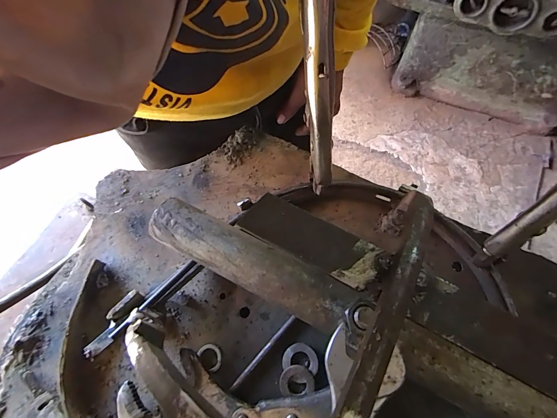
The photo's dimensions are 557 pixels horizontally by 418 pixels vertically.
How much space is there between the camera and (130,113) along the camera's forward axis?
0.141 metres

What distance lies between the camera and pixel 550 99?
3.939ft

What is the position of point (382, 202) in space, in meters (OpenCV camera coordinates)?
(0.082, -0.005, 0.249)

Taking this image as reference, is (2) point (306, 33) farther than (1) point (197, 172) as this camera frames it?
No

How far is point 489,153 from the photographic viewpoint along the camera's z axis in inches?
48.48

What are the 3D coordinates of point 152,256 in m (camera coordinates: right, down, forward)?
(-0.101, 0.038, 0.253)

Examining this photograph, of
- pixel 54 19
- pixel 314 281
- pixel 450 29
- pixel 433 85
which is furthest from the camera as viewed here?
pixel 433 85

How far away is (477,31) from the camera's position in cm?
114.0

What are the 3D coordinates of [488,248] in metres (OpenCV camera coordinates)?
(0.128, 0.024, 0.192)

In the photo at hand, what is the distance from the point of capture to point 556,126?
1.233 metres

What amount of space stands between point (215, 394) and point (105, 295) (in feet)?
0.377

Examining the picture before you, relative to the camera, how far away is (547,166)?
118.6 centimetres

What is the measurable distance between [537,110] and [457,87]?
0.993 ft

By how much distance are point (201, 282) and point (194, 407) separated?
13.7 centimetres

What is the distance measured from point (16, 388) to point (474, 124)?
154.8cm

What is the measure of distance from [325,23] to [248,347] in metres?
0.205

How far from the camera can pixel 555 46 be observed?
40.66 inches

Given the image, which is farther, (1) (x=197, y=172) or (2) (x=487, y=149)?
(2) (x=487, y=149)

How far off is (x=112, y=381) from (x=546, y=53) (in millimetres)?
1492

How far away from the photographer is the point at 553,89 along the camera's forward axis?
1.173 m

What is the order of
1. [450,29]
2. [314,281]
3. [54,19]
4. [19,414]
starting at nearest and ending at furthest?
[54,19] → [314,281] → [19,414] → [450,29]

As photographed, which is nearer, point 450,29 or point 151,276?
point 151,276

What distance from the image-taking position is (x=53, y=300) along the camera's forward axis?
243 millimetres
